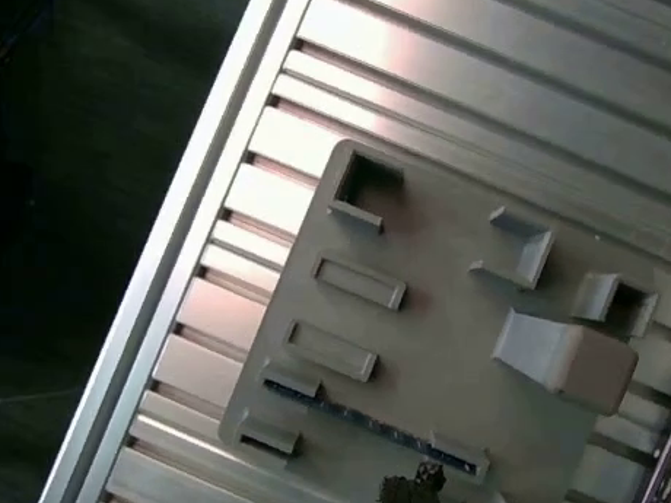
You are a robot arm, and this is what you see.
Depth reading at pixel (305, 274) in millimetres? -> 363 millimetres
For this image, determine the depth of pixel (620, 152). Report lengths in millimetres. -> 358 millimetres
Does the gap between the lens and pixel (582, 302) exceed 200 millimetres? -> yes
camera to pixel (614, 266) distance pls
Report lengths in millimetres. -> 352 millimetres
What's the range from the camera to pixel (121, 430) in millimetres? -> 375 millimetres
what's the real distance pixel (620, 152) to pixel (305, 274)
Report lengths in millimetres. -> 214 millimetres
